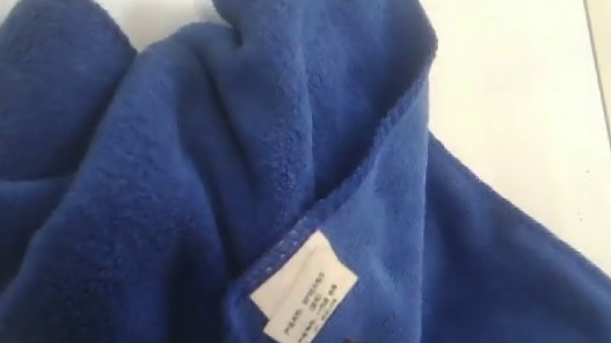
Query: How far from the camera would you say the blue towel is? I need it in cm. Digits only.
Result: 12.5
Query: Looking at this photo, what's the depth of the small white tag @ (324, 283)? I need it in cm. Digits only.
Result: 15.0
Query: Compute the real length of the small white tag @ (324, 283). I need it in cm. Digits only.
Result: 2.8
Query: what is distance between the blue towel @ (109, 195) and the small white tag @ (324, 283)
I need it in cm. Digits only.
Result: 6.0
